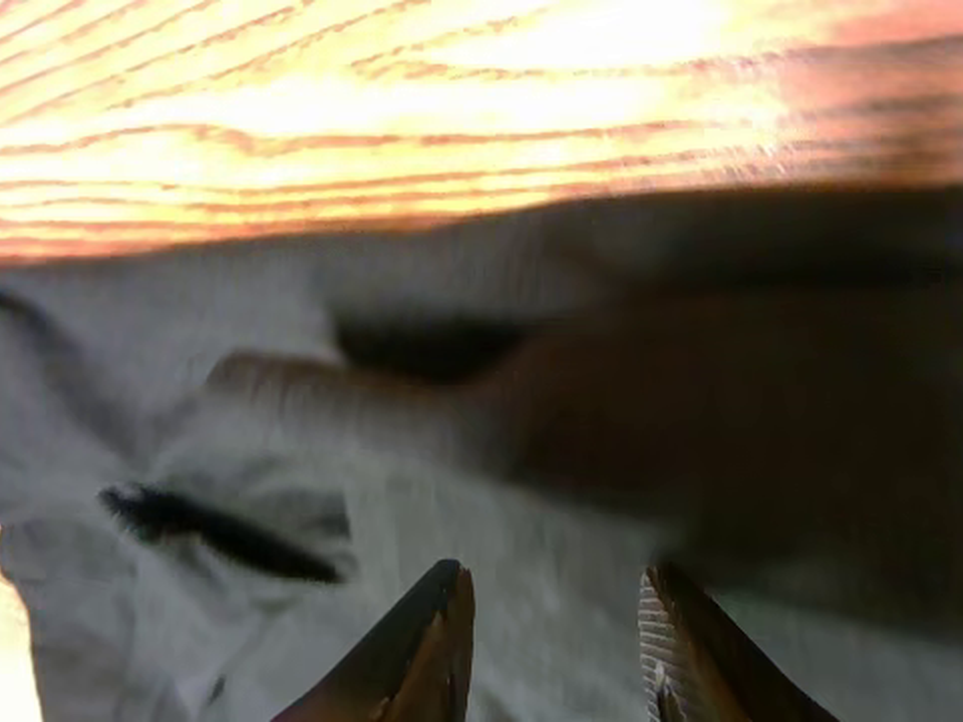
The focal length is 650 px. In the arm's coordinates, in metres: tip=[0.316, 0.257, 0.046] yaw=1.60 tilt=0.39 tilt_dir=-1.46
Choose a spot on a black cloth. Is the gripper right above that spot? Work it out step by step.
Black cloth: at (833, 394)
Going straight down, the gripper lands at: (625, 463)
Gap right in the image ≈ 0.034 m
Gap up in the image ≈ 0.019 m
Image right, in the arm's axes = (cos(yaw), sin(yaw)) = (cos(1.60), sin(1.60)) = (-0.029, 1.000)
Image up, in the arm's axes = (-sin(yaw), cos(yaw)) = (-1.000, -0.029)
Move = gap right * image right + gap up * image up = 0.034 * (-0.029, 1.000) + 0.019 * (-1.000, -0.029) = (-0.020, 0.033) m
New position = tip + move = (0.316, 0.257) + (-0.020, 0.033) = (0.296, 0.290) m
Distance to move = sqrt((-0.020)^2 + 0.033^2) = 0.039 m
Lined up (within 0.02 m)? 0.039 >= 0.02, so no
